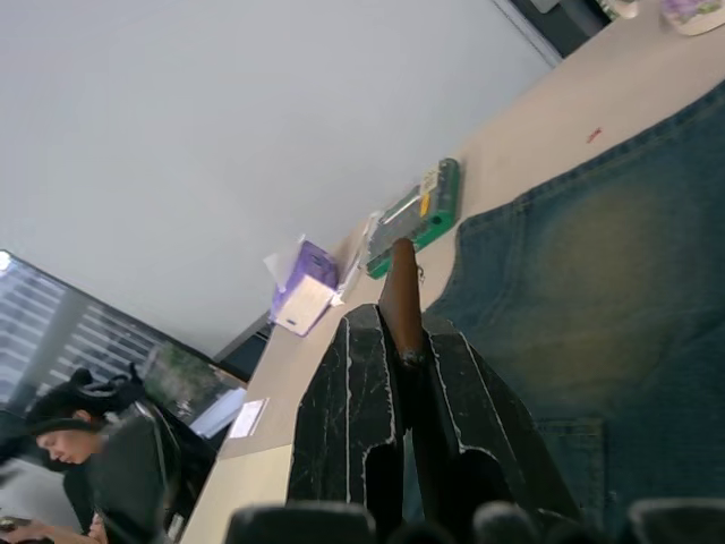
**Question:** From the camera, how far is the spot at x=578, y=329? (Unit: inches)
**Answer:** 10.6

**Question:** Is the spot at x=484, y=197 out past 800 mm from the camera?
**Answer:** nope

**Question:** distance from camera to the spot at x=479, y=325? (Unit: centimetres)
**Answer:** 34.7

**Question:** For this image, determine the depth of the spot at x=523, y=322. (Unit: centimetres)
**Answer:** 31.1

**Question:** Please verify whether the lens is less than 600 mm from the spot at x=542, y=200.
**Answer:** yep

